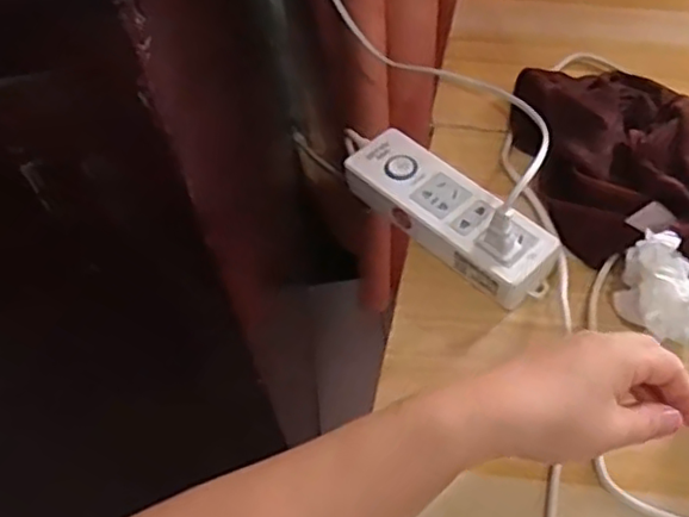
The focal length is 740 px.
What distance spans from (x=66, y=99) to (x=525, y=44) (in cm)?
48.2

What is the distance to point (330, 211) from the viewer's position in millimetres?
1087

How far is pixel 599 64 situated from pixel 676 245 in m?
0.246

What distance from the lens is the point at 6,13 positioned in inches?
11.66

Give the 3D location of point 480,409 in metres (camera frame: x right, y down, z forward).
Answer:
(0.065, 0.069, 0.340)

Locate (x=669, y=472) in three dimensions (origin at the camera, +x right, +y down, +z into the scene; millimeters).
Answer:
(199, 130, 433)

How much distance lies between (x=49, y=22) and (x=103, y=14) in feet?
0.064

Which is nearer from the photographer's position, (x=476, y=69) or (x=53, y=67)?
(x=53, y=67)

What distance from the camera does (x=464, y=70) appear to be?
0.657 metres

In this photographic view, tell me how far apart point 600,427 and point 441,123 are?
0.335 meters

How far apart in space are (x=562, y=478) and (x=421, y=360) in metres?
0.121

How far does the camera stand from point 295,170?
108.8 cm

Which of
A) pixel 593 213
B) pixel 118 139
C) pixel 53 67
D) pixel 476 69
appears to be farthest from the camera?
pixel 476 69

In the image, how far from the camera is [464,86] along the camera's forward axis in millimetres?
634

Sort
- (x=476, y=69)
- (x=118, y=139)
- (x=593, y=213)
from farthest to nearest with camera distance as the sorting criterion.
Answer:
(x=476, y=69) > (x=593, y=213) > (x=118, y=139)

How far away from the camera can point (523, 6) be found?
72.0cm

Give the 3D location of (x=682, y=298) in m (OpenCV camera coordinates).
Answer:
(0.217, 0.025, 0.448)

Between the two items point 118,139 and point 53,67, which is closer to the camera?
point 53,67

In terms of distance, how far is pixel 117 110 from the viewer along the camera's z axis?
13.49 inches

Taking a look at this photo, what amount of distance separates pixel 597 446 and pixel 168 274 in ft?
0.890

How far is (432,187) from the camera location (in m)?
0.541

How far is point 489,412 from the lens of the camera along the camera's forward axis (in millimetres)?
340
